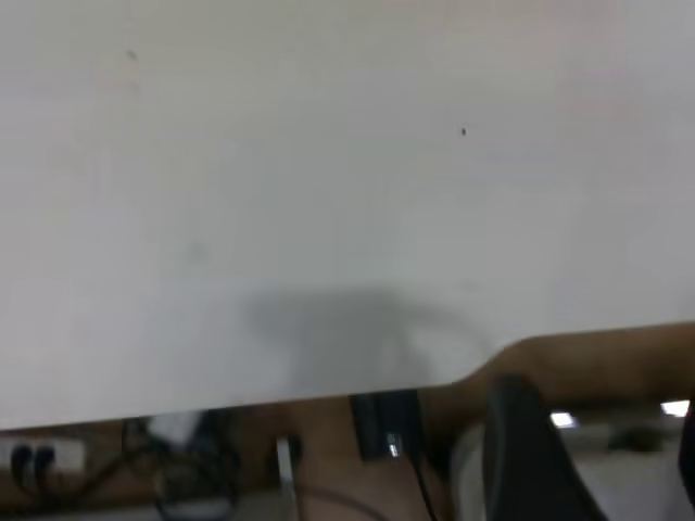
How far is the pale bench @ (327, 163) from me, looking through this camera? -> Approximately 37.0 centimetres.
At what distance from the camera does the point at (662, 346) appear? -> Approximately 38.3 centimetres.
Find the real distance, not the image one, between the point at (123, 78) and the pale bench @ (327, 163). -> Approximately 13.2 centimetres.
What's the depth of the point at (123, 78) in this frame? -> Approximately 39.2 centimetres.
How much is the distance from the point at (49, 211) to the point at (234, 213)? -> Approximately 10.9 centimetres.
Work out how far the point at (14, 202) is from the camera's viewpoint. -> Approximately 39.3 centimetres.
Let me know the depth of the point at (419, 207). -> Approximately 36.2 centimetres.
